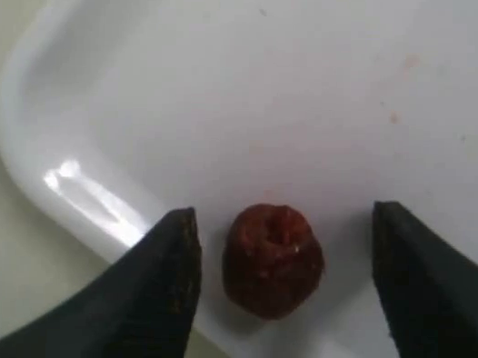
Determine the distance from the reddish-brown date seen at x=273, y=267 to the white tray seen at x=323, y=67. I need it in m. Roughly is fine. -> Roughly 0.05 m in a straight line.
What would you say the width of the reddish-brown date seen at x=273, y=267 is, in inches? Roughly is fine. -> I'd put it at 1 in.
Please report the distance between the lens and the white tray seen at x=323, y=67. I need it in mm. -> It's roughly 122 mm from the lens.
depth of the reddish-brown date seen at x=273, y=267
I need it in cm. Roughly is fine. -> Estimated at 11 cm.
